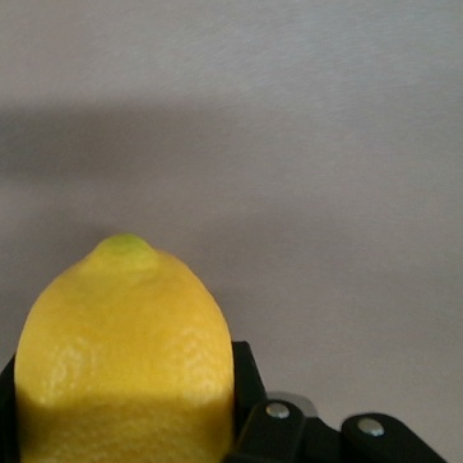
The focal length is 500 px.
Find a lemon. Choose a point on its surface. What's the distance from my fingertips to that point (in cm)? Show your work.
Where the fingertips would meet: pixel (134, 364), depth ~ 16.4 cm
Lemon: pixel (125, 366), depth ~ 11.7 cm
Ahead = object depth - fingertip depth = 11.7 - 16.4 = -4.7 cm
Right of the fingertips ~ 0.1 cm
Down from the fingertips ~ -1.7 cm
Total distance = sqrt(ahead**2 + right**2 + down**2) = sqrt((-4.7)**2 + 0.1**2 + (-1.7)**2) = 5.0 cm
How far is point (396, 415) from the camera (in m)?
0.214
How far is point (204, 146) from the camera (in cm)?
19.5
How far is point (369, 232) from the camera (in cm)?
19.9
